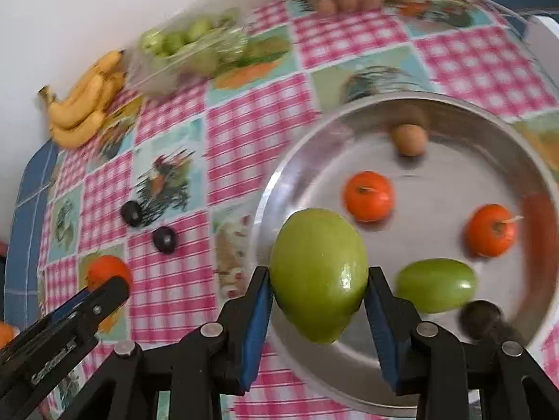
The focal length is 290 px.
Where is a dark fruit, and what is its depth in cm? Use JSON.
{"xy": [164, 237], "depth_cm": 25.1}
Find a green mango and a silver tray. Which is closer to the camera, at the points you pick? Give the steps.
Green mango: pixel (317, 260), depth: about 10.3 cm
Silver tray: pixel (477, 161), depth: about 21.1 cm
Depths: 10.3 < 21.1
Answer: green mango
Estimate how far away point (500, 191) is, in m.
0.20
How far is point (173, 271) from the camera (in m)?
0.26
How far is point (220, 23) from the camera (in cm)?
35.0
